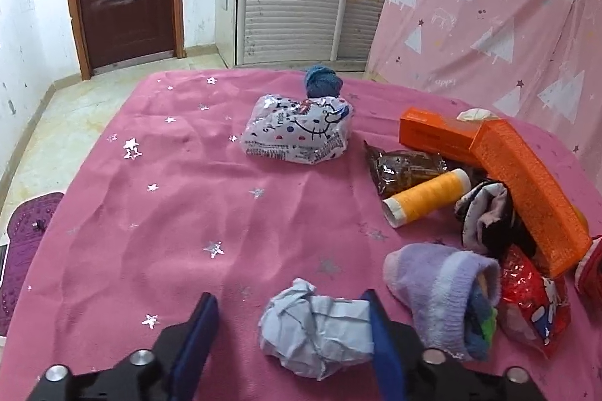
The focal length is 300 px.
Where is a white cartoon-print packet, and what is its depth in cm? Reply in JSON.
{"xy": [299, 130], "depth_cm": 18.4}
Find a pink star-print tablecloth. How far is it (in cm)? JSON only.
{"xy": [196, 233], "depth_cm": 14.7}
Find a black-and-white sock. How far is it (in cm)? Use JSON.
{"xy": [488, 219], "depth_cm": 11.9}
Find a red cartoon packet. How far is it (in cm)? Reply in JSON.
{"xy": [532, 308], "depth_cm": 10.3}
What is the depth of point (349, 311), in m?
0.105
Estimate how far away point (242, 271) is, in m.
0.136
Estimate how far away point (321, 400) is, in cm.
10.3
